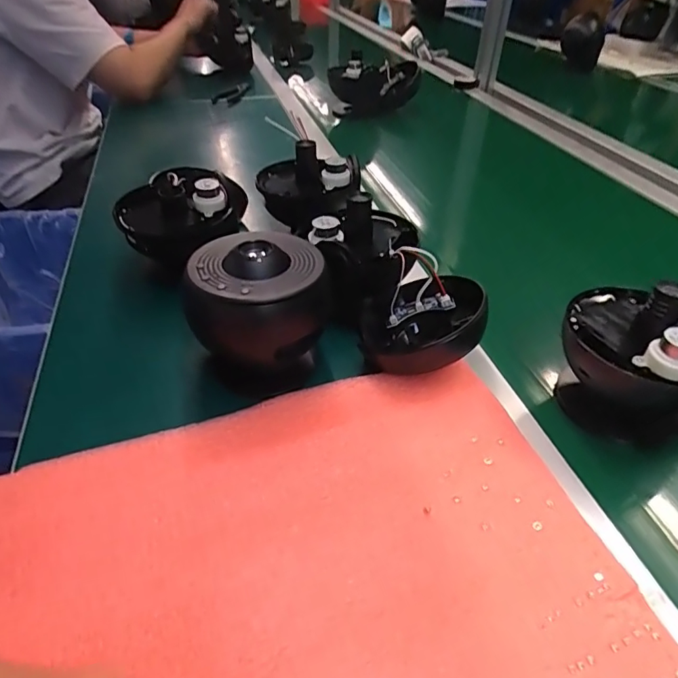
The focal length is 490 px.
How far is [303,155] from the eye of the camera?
543mm

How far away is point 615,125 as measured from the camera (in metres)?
1.58

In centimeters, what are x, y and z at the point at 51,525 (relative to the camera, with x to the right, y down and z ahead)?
(-18.1, 11.8, 30.9)

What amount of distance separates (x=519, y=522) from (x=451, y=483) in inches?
1.87

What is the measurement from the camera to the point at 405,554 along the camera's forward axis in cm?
29.4

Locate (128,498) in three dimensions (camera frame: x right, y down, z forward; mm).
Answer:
(-140, 106, 325)

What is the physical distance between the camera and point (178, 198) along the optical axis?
497 millimetres

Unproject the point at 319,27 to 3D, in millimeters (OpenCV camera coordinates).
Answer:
(-61, -989, 1553)

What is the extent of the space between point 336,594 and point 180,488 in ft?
0.42

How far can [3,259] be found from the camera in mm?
1017

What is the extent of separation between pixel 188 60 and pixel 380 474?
47.22 inches

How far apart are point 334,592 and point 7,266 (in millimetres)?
1068

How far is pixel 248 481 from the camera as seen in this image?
335mm

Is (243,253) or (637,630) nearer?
(637,630)

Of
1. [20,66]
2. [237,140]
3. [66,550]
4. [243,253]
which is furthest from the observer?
[20,66]

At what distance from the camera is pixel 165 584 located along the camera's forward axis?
284 millimetres

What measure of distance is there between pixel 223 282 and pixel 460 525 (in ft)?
0.75

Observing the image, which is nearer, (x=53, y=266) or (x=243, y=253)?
(x=243, y=253)

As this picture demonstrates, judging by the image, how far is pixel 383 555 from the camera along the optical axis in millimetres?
294

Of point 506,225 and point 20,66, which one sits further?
point 506,225

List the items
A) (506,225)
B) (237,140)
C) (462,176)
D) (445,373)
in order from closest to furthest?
(445,373), (237,140), (462,176), (506,225)

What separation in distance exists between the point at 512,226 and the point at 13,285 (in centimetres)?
129.1

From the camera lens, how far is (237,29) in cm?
108.4
